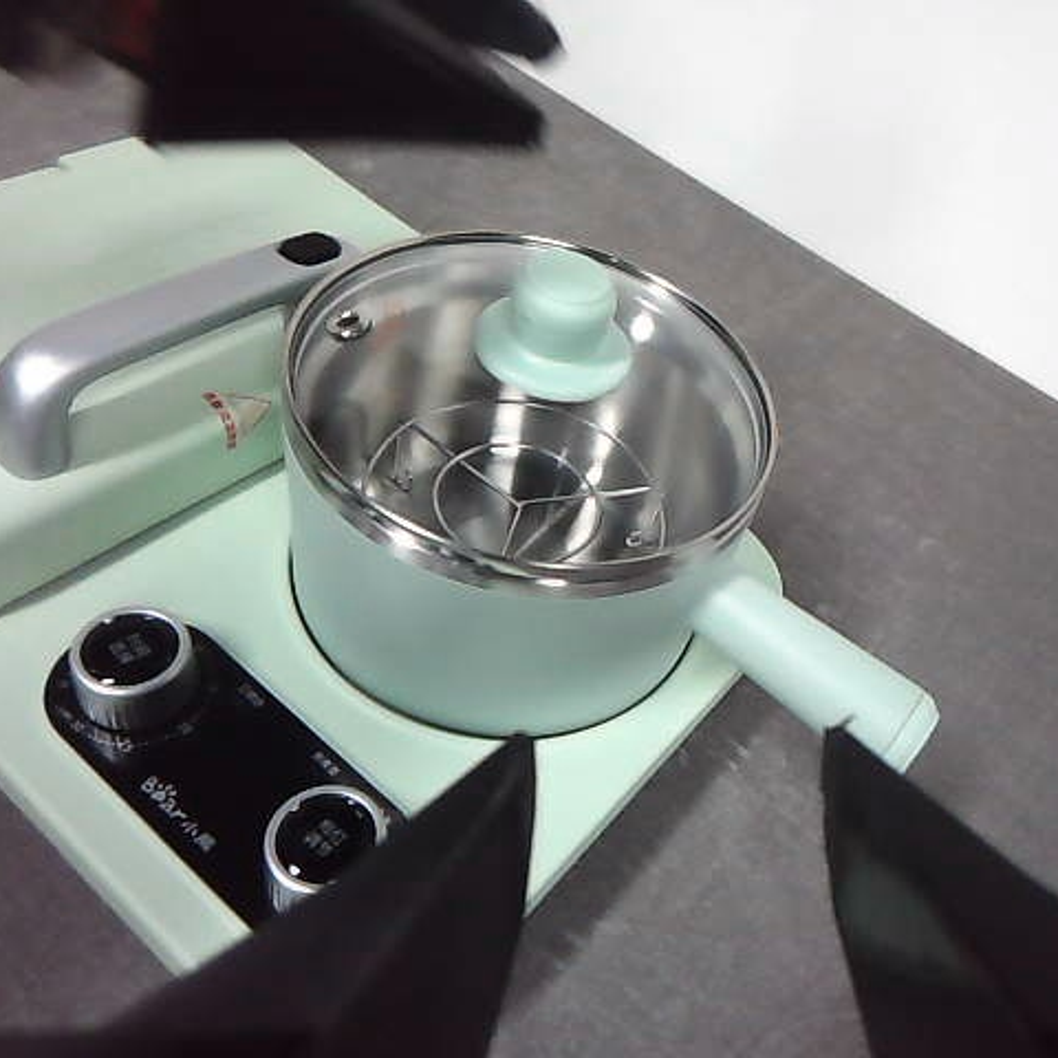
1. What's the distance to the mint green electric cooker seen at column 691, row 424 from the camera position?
358 mm.
